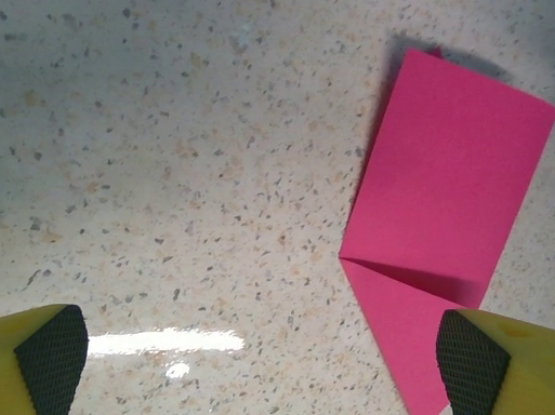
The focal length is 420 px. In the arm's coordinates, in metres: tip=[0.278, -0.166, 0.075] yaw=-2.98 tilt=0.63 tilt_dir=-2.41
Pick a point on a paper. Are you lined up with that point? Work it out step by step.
Paper: pixel (461, 139)
Spot straight below the gripper: (165, 245)
Offset right in the picture ≈ 0.138 m
Offset up in the picture ≈ 0.033 m
Picture right, in the arm's axes = (cos(yaw), sin(yaw)) = (cos(-2.98), sin(-2.98)) = (-0.987, -0.161)
Picture up, in the arm's axes = (-sin(yaw), cos(yaw)) = (0.161, -0.987)
Move = offset right × picture right + offset up × picture up = 0.138 × (-0.987, -0.161) + 0.033 × (0.161, -0.987) = (-0.131, -0.055) m
Goal = tip + move = (0.278, -0.166) + (-0.131, -0.055) = (0.147, -0.221) m
Distance to move = √((-0.131)² + (-0.055)²) = 0.142 m
Lined up (within 0.02 m)? 0.142 ≥ 0.02, so no
